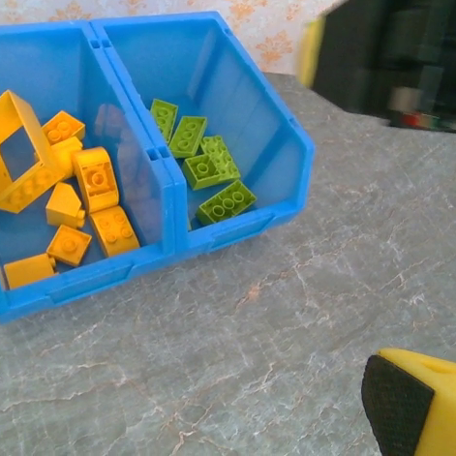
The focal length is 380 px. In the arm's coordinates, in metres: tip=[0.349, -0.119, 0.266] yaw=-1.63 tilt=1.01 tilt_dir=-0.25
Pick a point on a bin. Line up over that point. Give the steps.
Bin: pixel (92, 277)
Spot straight below the gripper: (96, 422)
Error right in the picture ≈ -0.017 m
Error up in the picture ≈ 0.102 m
Picture right, in the arm's axes = (cos(yaw), sin(yaw)) = (cos(-1.63), sin(-1.63)) = (-0.059, -0.998)
Picture up, in the arm's axes = (-sin(yaw), cos(yaw)) = (0.998, -0.059)
Move = error right × picture right + error up × picture up = -0.017 × (-0.059, -0.998) + 0.102 × (0.998, -0.059) = (0.103, 0.011) m
Target = tip + move = (0.349, -0.119) + (0.103, 0.011) = (0.452, -0.108) m
Distance to move = √(0.103² + 0.011²) = 0.104 m
Already lined up (within 0.02 m)? 0.104 ≥ 0.02, so no
